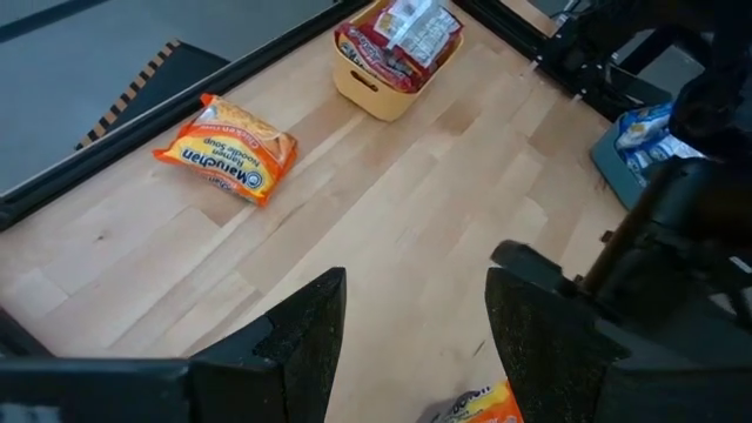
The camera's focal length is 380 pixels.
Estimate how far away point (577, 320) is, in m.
0.072
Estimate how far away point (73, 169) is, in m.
0.417
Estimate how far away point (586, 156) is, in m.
0.690
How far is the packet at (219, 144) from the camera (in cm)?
43.5
